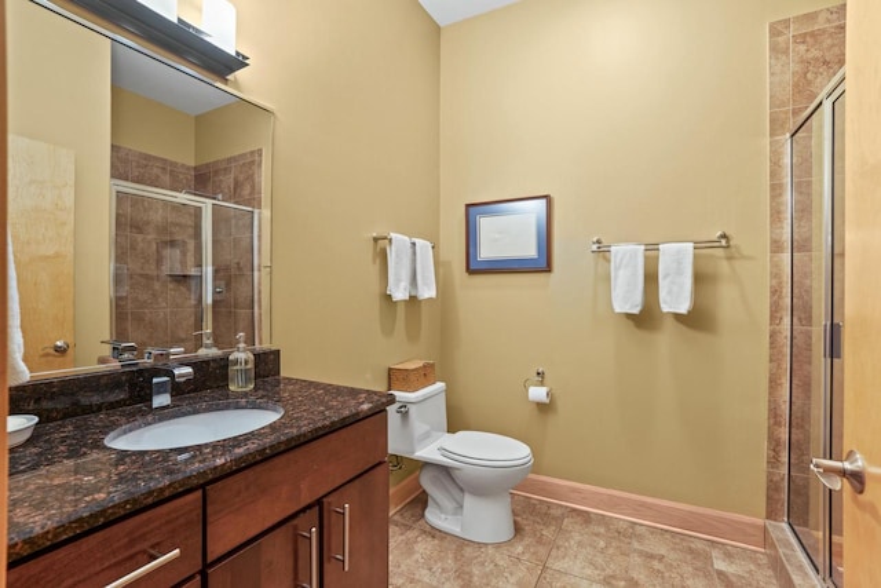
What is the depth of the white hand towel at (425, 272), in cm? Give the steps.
Opposite edges: (422, 239), (426, 299)
Physical size ~ 33.5 cm
Apparent size = sqrt((426 - 422)**2 + (299 - 239)**2) = 60 px
Focal length ~ 410 px
Distance from the camera = focal length * physical size / apparent size = 410 * 33.5 / 60 = 228.9 cm
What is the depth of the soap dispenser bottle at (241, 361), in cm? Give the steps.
Opposite edges: (241, 332), (241, 392)
Physical size ~ 19.6 cm
Apparent size = 392 - 332 = 60 px
Distance from the camera = focal length * physical size / apparent size = 410 * 19.6 / 60 = 133.9 cm
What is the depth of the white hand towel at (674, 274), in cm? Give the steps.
Opposite edges: (676, 242), (676, 314)
Physical size ~ 34.5 cm
Apparent size = 314 - 242 = 72 px
Distance from the camera = focal length * physical size / apparent size = 410 * 34.5 / 72 = 196.5 cm
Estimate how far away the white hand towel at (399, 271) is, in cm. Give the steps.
Opposite edges: (399, 233), (399, 301)
Physical size ~ 34.6 cm
Apparent size = 301 - 233 = 68 px
Distance from the camera = focal length * physical size / apparent size = 410 * 34.6 / 68 = 208.6 cm
